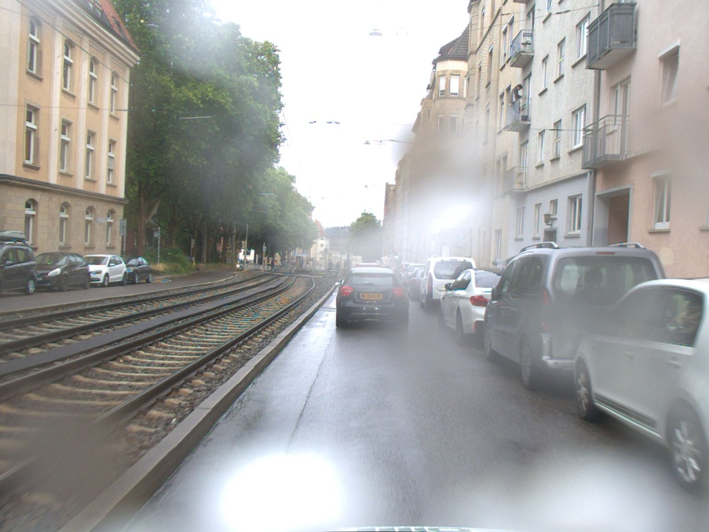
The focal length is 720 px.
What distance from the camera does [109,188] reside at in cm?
4590

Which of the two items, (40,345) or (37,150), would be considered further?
(37,150)

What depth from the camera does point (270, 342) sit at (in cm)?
1349

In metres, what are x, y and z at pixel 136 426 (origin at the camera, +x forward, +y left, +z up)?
(6.59, 1.98, -1.39)

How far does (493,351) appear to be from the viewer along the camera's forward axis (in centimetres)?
1222

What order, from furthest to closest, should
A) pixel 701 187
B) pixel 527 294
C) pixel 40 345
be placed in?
pixel 701 187, pixel 40 345, pixel 527 294

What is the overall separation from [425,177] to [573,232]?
52.8 metres

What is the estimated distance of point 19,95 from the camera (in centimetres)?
3374

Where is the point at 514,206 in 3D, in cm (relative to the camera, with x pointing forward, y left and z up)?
(3244, -733, 260)

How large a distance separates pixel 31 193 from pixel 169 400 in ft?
101

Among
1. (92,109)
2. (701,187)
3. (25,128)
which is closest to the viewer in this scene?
(701,187)

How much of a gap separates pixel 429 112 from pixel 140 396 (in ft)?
242

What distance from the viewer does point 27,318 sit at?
14920 mm

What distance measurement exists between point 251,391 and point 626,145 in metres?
13.6

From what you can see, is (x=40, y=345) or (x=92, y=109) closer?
(x=40, y=345)

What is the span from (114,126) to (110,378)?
132 ft

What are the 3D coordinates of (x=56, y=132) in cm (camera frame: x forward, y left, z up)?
(3758, 1543, 661)

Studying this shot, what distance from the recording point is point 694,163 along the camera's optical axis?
1495cm

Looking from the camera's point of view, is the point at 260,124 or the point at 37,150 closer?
the point at 37,150

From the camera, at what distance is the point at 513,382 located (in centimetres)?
946

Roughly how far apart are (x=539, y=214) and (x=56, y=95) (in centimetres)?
2522

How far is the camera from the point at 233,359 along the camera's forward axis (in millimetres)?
11193

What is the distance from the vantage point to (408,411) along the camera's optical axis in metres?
7.53
